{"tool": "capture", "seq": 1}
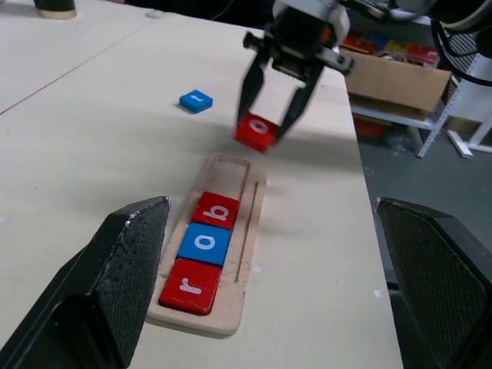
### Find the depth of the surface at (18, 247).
Looks like 8.5 inches.

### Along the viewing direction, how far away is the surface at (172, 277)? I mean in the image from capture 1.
That's 7.9 inches.

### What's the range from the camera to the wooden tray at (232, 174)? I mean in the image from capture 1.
I'd estimate 11.7 inches.

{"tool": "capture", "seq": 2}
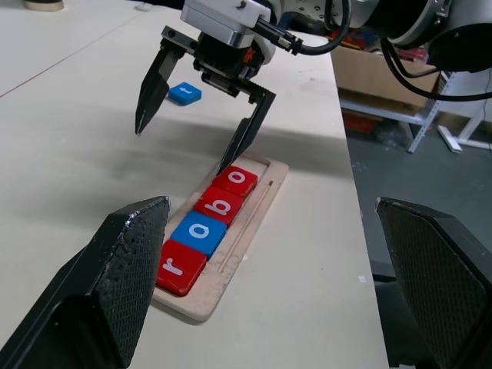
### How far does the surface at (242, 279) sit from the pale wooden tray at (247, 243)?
I get 1.3 inches.

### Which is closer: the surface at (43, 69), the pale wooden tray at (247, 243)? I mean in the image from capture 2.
the pale wooden tray at (247, 243)

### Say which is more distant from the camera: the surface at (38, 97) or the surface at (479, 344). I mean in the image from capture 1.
The more distant is the surface at (38, 97).

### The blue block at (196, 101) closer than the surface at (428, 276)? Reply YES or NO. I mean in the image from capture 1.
NO

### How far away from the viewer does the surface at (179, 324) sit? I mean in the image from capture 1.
Roughly 7.4 inches from the viewpoint.

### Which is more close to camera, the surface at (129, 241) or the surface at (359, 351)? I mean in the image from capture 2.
The nearer one is the surface at (129, 241).

